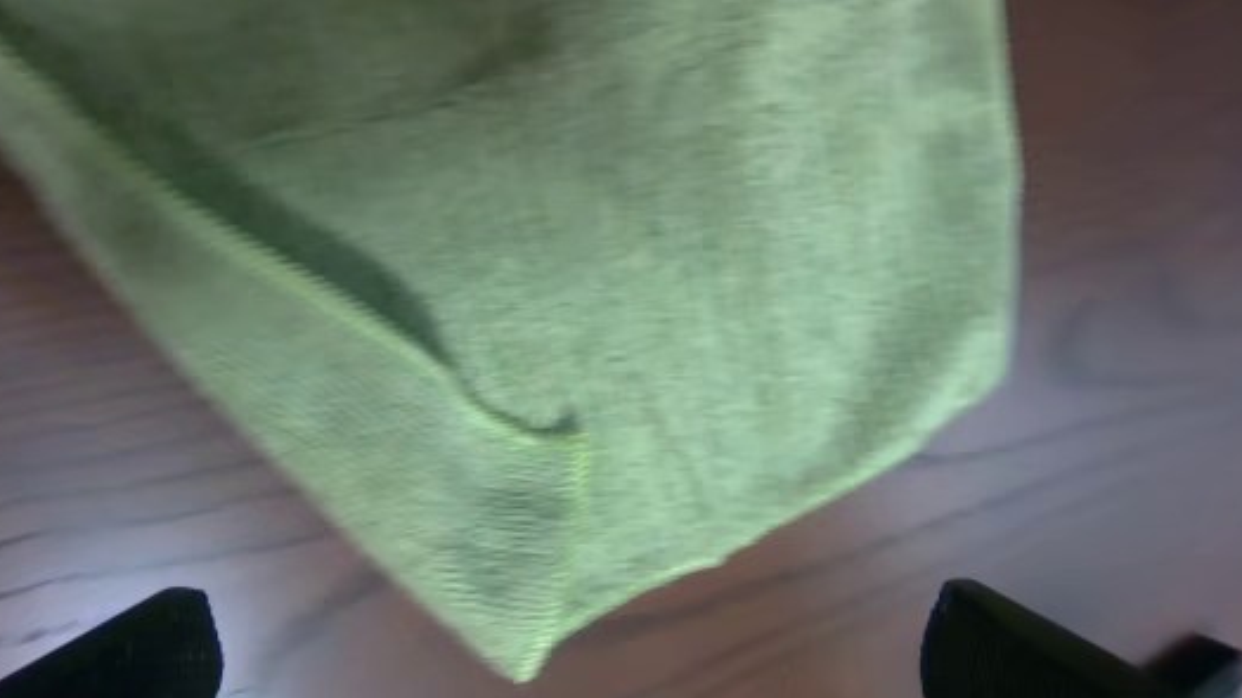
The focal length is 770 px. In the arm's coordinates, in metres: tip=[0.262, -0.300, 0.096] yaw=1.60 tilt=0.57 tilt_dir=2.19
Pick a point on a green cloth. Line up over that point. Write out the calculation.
Green cloth: at (533, 192)
Spot straight below the gripper: (358, 438)
Gap right in the image: about 0.049 m
Gap up in the image: about 0.058 m
Image right, in the arm's axes = (cos(yaw), sin(yaw)) = (cos(1.60), sin(1.60)) = (-0.029, 1.000)
Image up, in the arm's axes = (-sin(yaw), cos(yaw)) = (-1.000, -0.029)
Move = gap right * image right + gap up * image up = 0.049 * (-0.029, 1.000) + 0.058 * (-1.000, -0.029) = (-0.059, 0.047) m
Target = tip + move = (0.262, -0.300) + (-0.059, 0.047) = (0.203, -0.253) m
Length of the move = sqrt((-0.059)^2 + 0.047^2) = 0.075 m
Lined up before moving (within 0.02 m)? 0.075 >= 0.02, so no
